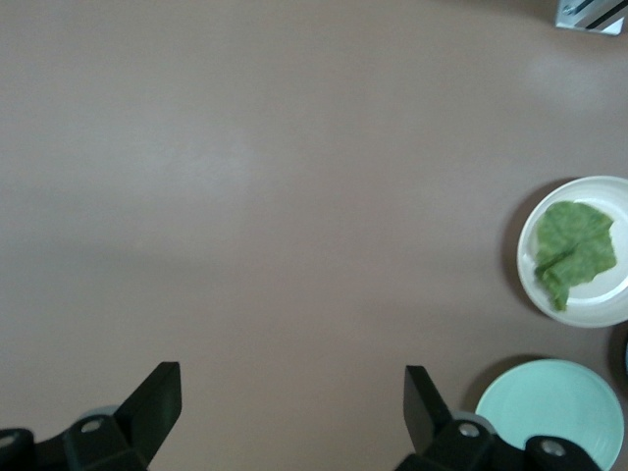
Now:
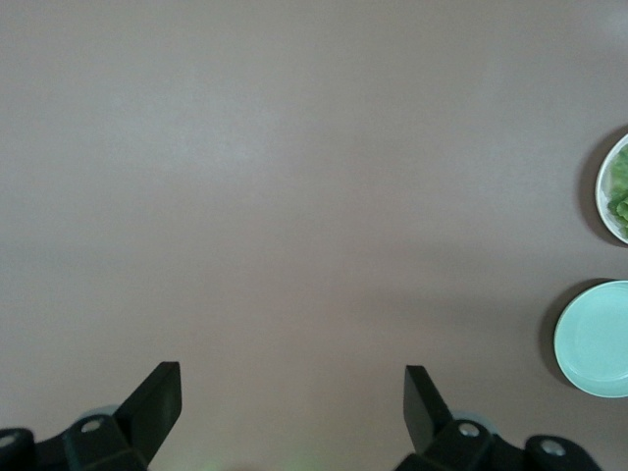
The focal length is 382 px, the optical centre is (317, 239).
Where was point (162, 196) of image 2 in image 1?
[40, 241]
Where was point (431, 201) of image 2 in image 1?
[332, 258]
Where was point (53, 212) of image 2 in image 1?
out of view
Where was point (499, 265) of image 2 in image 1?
[411, 334]
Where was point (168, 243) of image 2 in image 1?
[46, 293]
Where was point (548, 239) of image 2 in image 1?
[467, 307]
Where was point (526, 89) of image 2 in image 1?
[439, 136]
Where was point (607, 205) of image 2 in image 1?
[534, 271]
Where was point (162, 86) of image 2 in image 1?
[42, 123]
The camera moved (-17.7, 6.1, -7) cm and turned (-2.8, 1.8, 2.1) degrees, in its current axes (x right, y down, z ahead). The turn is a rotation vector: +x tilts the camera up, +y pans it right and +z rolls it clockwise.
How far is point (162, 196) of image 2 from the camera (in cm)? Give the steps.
Match in image 1: (40, 241)
Lens distortion: small
With the camera's turn undone = (40, 241) rotated by (2.8, -1.8, -2.1) degrees = (21, 233)
Shift in x = 21 - 162 = -141 px
Pixels from centre = 21 - 317 = -296 px
Depth = (focal length × move right - pixels from centre × move ahead) / shift = (382 × (-17.7) - (-296) × (-7)) / (-141) = (-6761.4 - 2072) / (-141) = -8833.4 / (-141) = 62.6 cm
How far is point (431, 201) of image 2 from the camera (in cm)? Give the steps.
Match in image 1: (332, 258)
Lens distortion: small
With the camera's turn undone = (332, 258) rotated by (2.8, -1.8, -2.1) degrees = (320, 239)
Shift in x = 320 - 431 = -111 px
Pixels from centre = 320 - 317 = 3 px
Depth = (focal length × move right - pixels from centre × move ahead) / shift = (382 × (-17.7) - 3 × (-7)) / (-111) = (-6761.4 - (-21)) / (-111) = -6740.4 / (-111) = 60.7 cm
